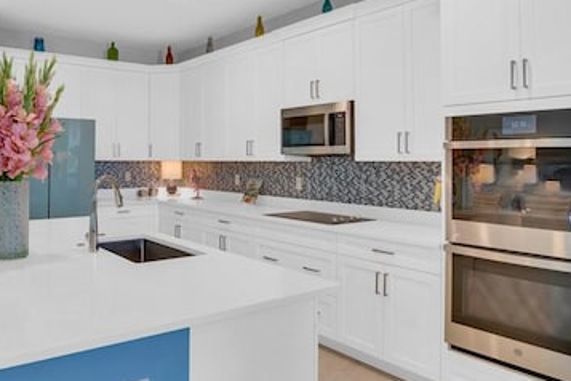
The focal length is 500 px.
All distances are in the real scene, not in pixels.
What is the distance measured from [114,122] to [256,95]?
1768 mm

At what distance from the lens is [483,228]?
2747 millimetres

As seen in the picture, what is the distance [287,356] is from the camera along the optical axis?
6.02 feet

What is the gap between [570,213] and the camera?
2.49m

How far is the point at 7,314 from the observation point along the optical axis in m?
1.34

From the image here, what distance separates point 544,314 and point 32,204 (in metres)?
4.11

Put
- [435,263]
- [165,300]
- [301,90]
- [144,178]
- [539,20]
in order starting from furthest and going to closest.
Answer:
[144,178]
[301,90]
[435,263]
[539,20]
[165,300]

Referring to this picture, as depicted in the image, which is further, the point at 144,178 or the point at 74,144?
the point at 144,178

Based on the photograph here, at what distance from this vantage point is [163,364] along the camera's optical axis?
59.6 inches

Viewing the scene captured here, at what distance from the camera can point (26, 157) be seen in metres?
1.89

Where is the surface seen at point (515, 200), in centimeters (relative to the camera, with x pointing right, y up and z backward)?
(109, -4, -263)

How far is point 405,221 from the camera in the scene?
3824 millimetres

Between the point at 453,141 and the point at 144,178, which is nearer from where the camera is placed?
the point at 453,141

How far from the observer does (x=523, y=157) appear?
8.45ft

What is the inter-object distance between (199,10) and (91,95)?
1589mm

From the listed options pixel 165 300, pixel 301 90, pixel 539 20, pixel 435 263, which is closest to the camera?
pixel 165 300

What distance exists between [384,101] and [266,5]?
1570mm

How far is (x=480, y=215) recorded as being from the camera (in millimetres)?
2769

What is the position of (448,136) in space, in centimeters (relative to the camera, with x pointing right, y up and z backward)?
(86, 30, -287)

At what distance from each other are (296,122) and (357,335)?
1.71 meters

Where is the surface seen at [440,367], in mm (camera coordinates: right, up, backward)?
(826, -963, -3009)

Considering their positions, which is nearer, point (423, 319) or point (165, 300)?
point (165, 300)

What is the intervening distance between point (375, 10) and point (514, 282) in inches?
77.3
